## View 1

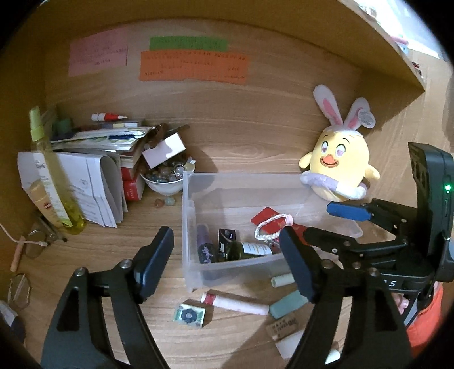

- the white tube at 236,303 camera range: 17 cm
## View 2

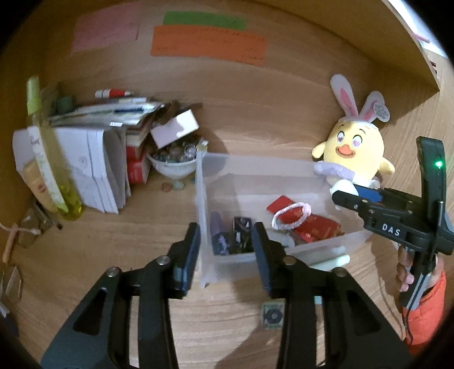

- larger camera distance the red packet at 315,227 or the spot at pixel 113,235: The red packet at 315,227
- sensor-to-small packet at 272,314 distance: 14 cm
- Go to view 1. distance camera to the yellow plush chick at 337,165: 31 cm
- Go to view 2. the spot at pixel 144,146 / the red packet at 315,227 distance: 30 cm
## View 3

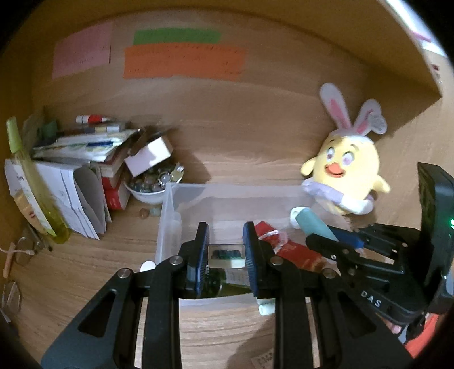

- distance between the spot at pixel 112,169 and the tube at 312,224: 27 cm
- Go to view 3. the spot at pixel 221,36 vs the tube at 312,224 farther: The spot at pixel 221,36
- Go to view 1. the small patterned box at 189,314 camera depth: 15 cm
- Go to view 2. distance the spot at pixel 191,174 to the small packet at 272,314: 26 cm
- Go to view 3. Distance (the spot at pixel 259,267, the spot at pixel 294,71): 33 cm
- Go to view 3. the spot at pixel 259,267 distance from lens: 8 cm
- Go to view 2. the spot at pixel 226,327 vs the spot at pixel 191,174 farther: The spot at pixel 191,174
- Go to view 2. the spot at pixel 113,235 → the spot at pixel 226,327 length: 19 cm
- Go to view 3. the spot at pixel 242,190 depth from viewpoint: 26 cm
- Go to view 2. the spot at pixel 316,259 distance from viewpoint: 19 cm
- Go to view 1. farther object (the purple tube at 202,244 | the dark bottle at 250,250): The purple tube
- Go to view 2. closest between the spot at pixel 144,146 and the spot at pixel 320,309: The spot at pixel 320,309
